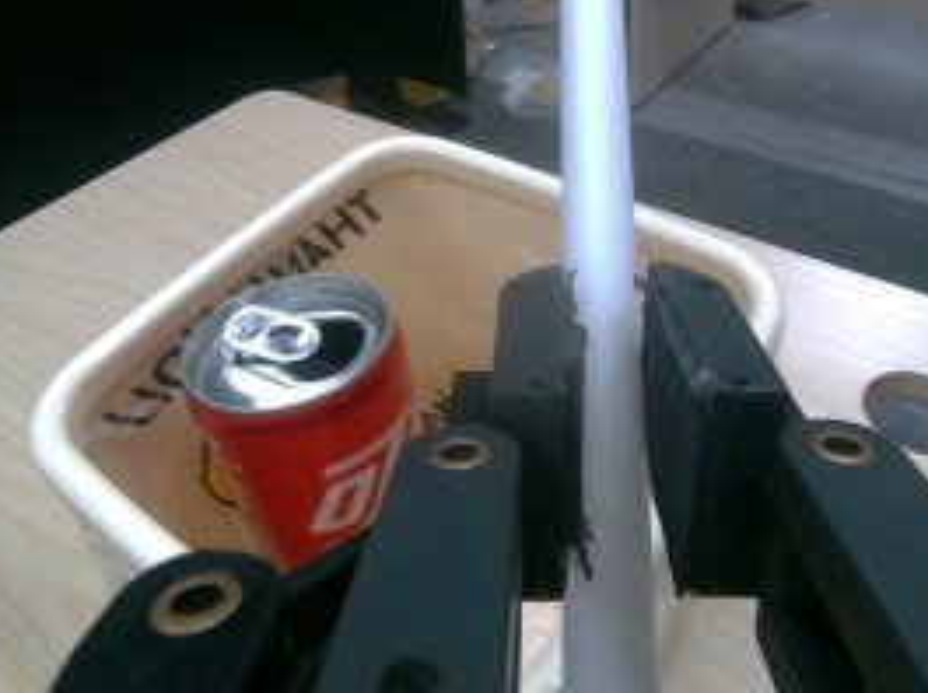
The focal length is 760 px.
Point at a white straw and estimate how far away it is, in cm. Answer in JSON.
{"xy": [590, 211], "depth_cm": 11.4}
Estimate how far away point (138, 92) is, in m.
1.21
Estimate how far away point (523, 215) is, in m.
0.27
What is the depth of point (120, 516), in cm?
16.9
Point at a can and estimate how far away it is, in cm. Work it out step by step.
Pixel: (295, 369)
Edges: (218, 457), (408, 358)
Size in pixels = √((408 - 218)² + (457 - 358)²) = 214 px
True size ≈ 5.2 cm
Distance from the camera = focal length · true size / size in pixels = 760 · 5.2 / 214 = 18.5 cm
